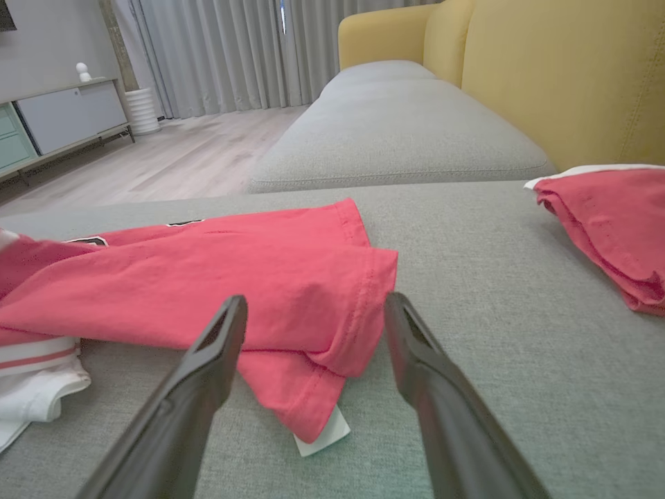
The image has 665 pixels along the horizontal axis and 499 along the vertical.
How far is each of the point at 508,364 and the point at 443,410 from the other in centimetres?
12.9

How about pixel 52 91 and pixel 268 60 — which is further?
pixel 268 60

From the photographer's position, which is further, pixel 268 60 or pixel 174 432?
pixel 268 60

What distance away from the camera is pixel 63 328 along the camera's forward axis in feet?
0.589

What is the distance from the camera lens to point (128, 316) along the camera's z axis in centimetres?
18.4

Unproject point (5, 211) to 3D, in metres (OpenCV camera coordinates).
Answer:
(-1.698, -0.203, 1.644)

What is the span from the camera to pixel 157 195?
1.608 meters

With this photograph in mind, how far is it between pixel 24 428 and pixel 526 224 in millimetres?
377

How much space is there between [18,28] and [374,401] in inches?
127.88

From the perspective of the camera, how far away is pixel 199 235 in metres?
0.232

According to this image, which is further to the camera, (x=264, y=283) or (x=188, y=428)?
(x=264, y=283)

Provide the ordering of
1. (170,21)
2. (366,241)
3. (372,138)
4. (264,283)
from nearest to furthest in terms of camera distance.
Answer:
(264,283), (366,241), (372,138), (170,21)

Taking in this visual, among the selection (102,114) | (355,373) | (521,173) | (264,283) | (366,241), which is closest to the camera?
(355,373)

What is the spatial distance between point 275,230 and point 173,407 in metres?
0.236

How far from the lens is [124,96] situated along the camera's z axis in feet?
8.797

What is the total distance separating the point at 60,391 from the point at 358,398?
15.5cm

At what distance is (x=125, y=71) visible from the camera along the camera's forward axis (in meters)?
2.880

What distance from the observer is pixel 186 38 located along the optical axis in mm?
3341

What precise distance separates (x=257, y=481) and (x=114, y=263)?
164 millimetres

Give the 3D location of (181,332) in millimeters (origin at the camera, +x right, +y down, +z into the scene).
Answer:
(-81, 44, 175)

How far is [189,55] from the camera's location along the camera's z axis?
3414mm

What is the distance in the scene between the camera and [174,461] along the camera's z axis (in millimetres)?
57

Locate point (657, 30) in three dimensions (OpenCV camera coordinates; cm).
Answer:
(39.9, -26.9, 43.6)
